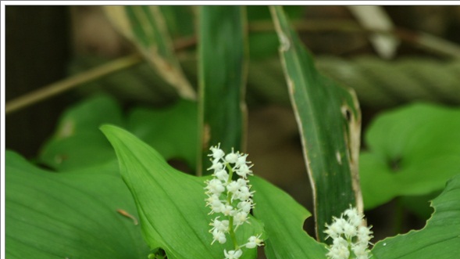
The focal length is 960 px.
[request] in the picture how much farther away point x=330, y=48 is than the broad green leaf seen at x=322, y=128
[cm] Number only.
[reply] 33.7
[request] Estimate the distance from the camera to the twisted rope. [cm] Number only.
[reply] 57.9
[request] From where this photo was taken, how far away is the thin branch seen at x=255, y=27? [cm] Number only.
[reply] 58.3
